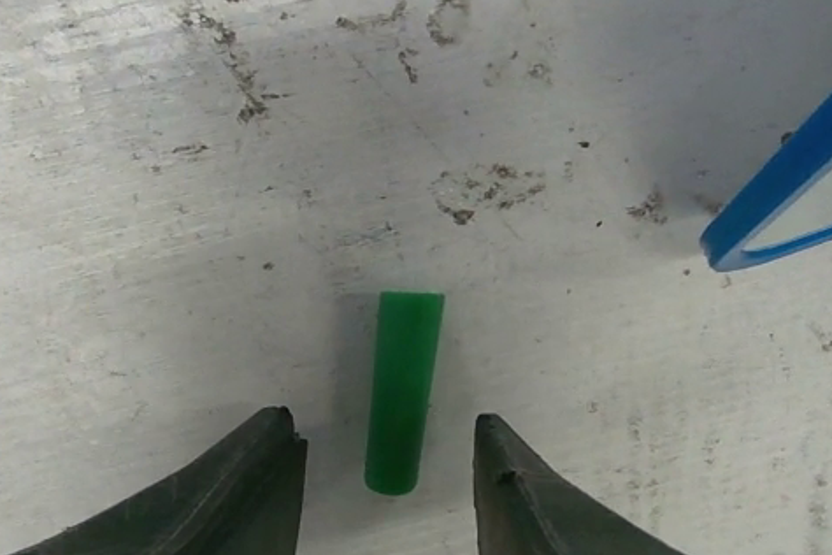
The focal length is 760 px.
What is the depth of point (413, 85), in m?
0.140
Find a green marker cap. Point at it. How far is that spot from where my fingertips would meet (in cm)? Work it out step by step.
Where the fingertips would meet: at (382, 426), depth ~ 14.9 cm
Green marker cap: at (404, 389), depth ~ 14.9 cm
Forward = object depth - fingertip depth = 14.9 - 14.9 = 0.0 cm
Right of the fingertips ~ 0.4 cm
Down from the fingertips ~ -0.7 cm
Straight-line distance = sqrt(forward**2 + right**2 + down**2) = sqrt(0.0**2 + 0.4**2 + (-0.7)**2) = 0.8 cm
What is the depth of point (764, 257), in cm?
16.3
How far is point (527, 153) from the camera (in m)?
0.148
